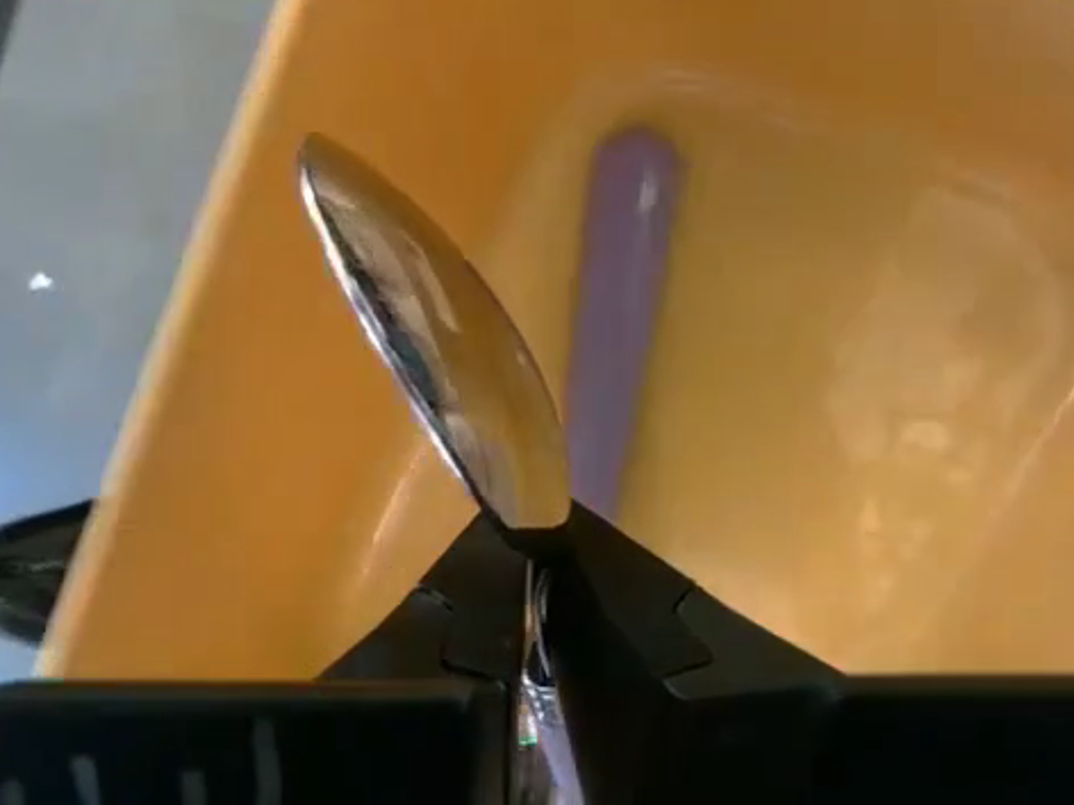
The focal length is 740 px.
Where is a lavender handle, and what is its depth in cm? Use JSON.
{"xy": [613, 283], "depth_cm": 14.9}
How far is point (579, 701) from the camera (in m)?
0.083
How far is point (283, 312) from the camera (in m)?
0.123
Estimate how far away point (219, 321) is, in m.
0.112
